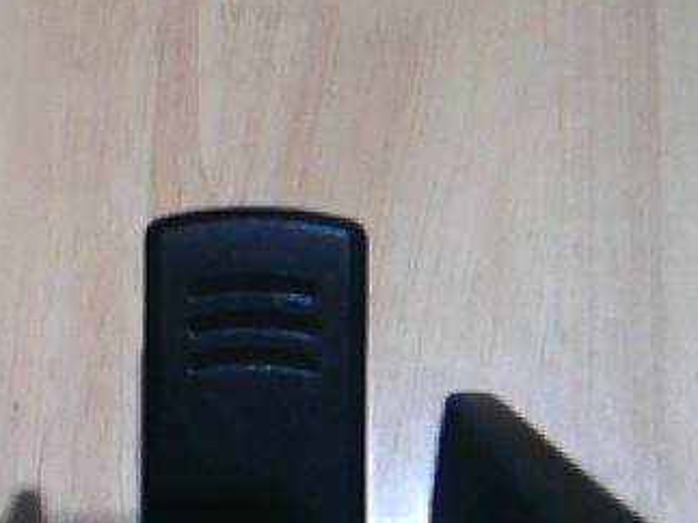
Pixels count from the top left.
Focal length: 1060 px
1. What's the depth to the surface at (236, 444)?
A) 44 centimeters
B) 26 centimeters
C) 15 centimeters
C) 15 centimeters
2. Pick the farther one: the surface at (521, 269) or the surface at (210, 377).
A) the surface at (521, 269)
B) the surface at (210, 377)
A) the surface at (521, 269)
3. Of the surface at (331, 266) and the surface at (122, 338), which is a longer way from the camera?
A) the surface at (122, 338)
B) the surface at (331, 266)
A) the surface at (122, 338)
